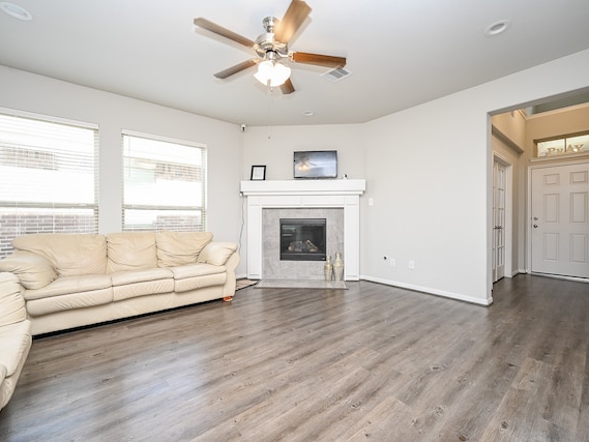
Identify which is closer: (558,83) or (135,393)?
(135,393)

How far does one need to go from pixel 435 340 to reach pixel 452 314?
0.81m

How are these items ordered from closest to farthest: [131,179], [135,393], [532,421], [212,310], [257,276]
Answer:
[532,421]
[135,393]
[212,310]
[131,179]
[257,276]

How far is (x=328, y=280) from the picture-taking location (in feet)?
14.7

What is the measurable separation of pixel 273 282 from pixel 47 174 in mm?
3181

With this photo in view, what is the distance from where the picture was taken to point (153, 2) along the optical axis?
2.06 meters

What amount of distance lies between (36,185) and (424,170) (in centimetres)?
481

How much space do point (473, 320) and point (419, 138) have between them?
2457mm

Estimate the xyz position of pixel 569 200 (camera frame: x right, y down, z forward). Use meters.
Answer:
(4.77, -0.36, 4.60)

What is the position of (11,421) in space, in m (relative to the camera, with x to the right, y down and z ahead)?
(-1.45, 1.03, 1.46)

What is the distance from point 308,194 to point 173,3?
2.99m

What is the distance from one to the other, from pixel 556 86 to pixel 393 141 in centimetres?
187

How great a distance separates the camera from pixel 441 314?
9.73 ft

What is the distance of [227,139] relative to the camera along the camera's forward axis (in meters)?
4.67

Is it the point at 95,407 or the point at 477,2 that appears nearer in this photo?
the point at 95,407

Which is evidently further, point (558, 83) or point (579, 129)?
point (579, 129)

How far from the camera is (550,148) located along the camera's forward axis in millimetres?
4989

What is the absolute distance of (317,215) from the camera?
4693 mm

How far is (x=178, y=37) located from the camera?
2464 millimetres

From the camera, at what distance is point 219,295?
345cm

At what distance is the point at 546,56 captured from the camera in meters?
2.62

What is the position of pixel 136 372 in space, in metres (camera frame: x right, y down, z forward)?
(-1.08, 1.04, 1.92)

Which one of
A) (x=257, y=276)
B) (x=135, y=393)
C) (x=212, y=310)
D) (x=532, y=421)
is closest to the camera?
(x=532, y=421)
